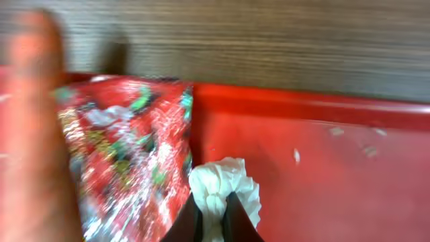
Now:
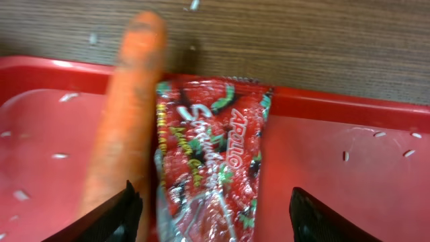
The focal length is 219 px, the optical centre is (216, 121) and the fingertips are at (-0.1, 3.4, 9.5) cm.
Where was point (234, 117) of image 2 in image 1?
[155, 118]
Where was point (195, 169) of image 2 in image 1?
[120, 173]
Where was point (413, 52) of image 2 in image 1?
[376, 34]
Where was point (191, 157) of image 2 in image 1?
[116, 161]
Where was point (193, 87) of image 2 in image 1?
[103, 88]
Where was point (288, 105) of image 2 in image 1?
[219, 102]
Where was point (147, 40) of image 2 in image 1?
[34, 44]
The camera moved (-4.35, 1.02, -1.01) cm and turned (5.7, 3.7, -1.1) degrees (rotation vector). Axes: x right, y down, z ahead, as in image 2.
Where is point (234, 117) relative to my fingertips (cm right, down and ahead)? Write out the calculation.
In image 1: (155, 118)
Lens distortion: small
With the camera's turn undone = (155, 118) rotated by (-5.7, -3.7, 1.1) degrees = (139, 139)
Disparity in x = 139 − 234 = -95 px
Pixels from centre = 139 − 216 = -77 px
Depth = (focal length × move right − pixels from centre × move ahead) / disparity = (219 × (-4.35) − (-77) × (-1.01)) / (-95) = (-952.65 − 77.77) / (-95) = -1030.42 / (-95) = 10.8 cm
Right of the camera = (x − centre x) × depth / focal length = (234 − 216) × 10.8 / 219 = 0.9 cm
Down from the camera = (y − centre y) × depth / focal length = (117 − 121) × 10.8 / 219 = -0.2 cm
From the fingertips = (right, down, depth) − fingertips = (0.9, -0.2, 10.8) − (-0.1, 3.4, 9.5) = (1.0, -3.6, 1.3) cm
Is that point where the fingertips would close? no
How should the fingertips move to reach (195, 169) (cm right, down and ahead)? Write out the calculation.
In image 1: (120, 173)
Lens distortion: small
With the camera's turn undone = (120, 173) rotated by (-5.7, -3.7, 1.1) degrees = (98, 197)
Disparity in x = 98 − 195 = -97 px
Pixels from centre = 98 − 216 = -118 px
Depth = (focal length × move right − pixels from centre × move ahead) / disparity = (219 × (-4.35) − (-118) × (-1.01)) / (-97) = (-952.65 − 119.18) / (-97) = -1071.83 / (-97) = 11.0 cm
Right of the camera = (x − centre x) × depth / focal length = (195 − 216) × 11.0 / 219 = -1.1 cm
Down from the camera = (y − centre y) × depth / focal length = (169 − 121) × 11.0 / 219 = 2.4 cm
From the fingertips = (right, down, depth) − fingertips = (-1.1, 2.4, 11.0) − (-0.1, 3.4, 9.5) = (-1.0, -1.0, 1.5) cm
Is that point where the fingertips would close? no
